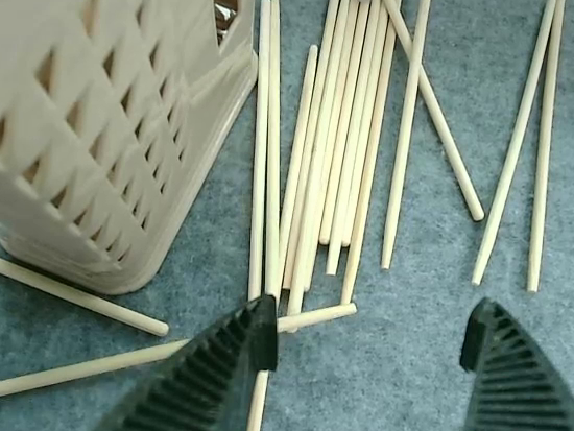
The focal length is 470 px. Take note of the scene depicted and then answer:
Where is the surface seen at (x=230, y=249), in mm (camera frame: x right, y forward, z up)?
(-25, 212, -15)

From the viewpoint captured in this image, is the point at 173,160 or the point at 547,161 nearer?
the point at 173,160

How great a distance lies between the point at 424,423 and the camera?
19.4 cm

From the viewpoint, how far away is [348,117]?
239 millimetres

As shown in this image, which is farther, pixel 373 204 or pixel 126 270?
pixel 373 204

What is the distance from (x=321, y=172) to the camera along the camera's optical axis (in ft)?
0.746

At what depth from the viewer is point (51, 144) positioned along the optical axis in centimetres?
10.7

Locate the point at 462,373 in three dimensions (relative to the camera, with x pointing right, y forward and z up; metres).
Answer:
(0.077, 0.202, -0.069)

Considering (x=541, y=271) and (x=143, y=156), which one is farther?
(x=541, y=271)

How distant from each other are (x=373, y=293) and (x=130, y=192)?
0.371 ft

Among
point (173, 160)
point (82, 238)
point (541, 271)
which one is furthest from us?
point (541, 271)

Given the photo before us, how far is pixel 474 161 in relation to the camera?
23.8 centimetres

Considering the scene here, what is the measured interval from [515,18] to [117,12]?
0.809 feet

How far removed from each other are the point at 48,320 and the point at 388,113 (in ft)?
0.603

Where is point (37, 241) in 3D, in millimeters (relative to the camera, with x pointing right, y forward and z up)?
(-72, 141, -8)

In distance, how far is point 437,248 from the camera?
220 mm

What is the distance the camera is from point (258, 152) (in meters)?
0.225

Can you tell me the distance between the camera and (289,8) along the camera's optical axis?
0.261 metres

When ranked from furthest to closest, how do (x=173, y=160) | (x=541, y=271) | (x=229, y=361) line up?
(x=541, y=271), (x=173, y=160), (x=229, y=361)

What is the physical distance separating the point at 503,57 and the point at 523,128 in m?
0.047

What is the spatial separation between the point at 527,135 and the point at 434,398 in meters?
0.145

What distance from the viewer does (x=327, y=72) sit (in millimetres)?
247

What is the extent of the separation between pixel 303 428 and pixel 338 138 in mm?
134
